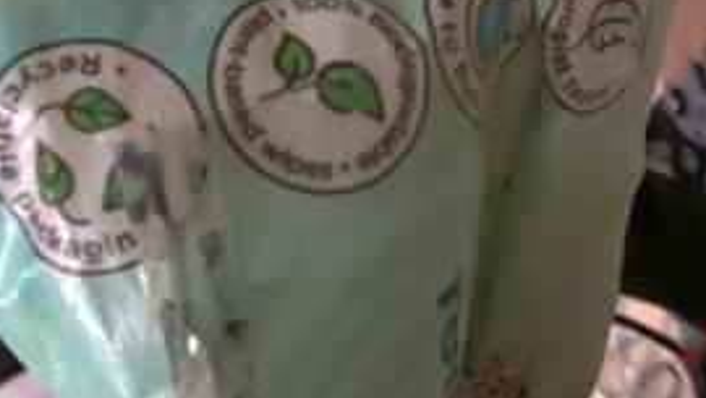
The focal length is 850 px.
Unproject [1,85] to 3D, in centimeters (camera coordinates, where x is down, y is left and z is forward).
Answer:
(-1.0, 3.0, 7.3)

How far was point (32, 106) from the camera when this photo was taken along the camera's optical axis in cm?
7.3

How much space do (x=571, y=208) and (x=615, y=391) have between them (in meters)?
0.424

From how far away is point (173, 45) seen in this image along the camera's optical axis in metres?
0.072

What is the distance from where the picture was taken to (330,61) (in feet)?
0.242

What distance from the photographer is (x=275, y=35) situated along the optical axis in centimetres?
7.3

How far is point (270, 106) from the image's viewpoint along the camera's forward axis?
0.072m

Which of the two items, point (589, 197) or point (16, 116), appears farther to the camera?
point (589, 197)

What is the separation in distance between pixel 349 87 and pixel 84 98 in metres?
0.023

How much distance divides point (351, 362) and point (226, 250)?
15mm

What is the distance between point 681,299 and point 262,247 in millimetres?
353

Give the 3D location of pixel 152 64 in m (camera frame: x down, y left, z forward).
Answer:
(-0.011, 0.017, 0.072)

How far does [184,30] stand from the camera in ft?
0.238

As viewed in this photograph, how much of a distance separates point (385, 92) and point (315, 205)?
0.012 m

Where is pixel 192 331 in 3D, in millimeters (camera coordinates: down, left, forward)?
(11, 13, 67)

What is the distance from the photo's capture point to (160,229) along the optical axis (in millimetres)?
68

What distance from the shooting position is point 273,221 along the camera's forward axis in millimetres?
71

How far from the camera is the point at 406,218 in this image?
7.5 cm

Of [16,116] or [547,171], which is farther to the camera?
[547,171]

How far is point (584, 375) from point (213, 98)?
2.90 inches
